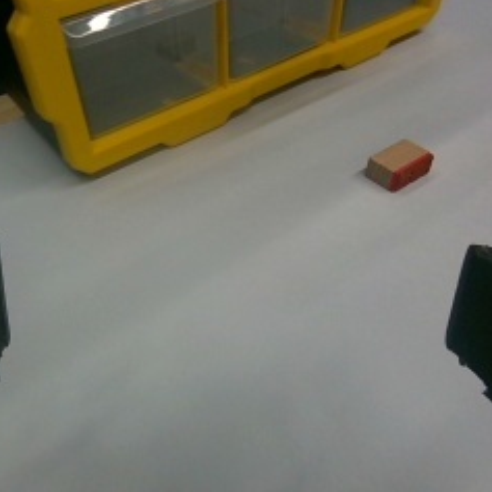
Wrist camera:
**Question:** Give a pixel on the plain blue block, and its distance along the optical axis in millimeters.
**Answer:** Can't see any plain blue block

**Question:** What is the depth value of the block @ x=399, y=162?
**Answer:** Approx. 287 mm

